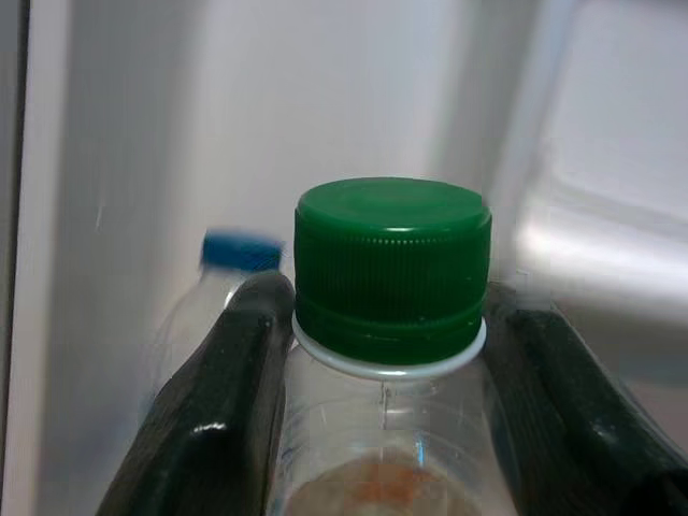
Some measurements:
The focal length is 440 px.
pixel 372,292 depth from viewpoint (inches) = 2.5
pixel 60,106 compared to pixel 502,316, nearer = pixel 502,316
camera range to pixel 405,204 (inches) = 2.9
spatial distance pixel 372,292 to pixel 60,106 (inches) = 5.6
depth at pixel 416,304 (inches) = 2.5
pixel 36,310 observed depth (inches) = 6.1
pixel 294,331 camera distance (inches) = 3.0
